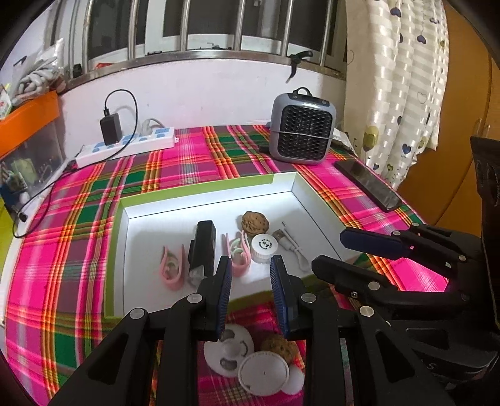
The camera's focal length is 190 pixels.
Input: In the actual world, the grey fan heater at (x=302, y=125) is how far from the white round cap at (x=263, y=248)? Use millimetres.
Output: Approx. 236 millimeters.
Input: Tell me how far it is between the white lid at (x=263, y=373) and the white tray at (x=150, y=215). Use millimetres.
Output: Approx. 218 millimeters.
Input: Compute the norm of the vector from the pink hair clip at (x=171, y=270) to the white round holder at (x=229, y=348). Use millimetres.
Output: Approx. 87 millimeters.
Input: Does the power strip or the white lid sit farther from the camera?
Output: The power strip.
